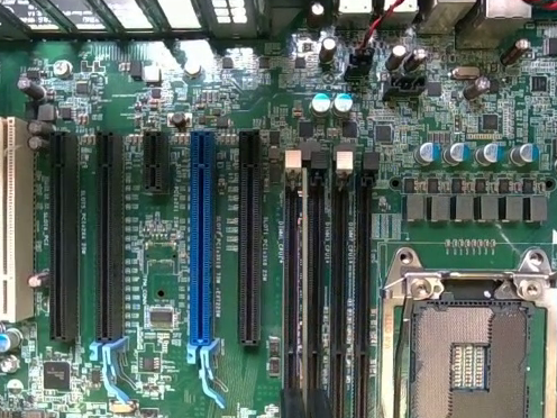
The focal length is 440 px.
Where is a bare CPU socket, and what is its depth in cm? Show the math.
Position in the image: (469, 362)
Edge pixels: (411, 366), (525, 368)
Size in the image = sqrt((525 - 411)^2 + (368 - 366)^2) = 114 px
Physical size ≈ 4.9 cm
Distance from the camera = focal length * physical size / size in the image = 440 * 4.9 / 114 = 18.9 cm
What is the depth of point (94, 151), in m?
0.196
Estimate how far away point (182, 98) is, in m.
0.195
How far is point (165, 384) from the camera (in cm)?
19.6
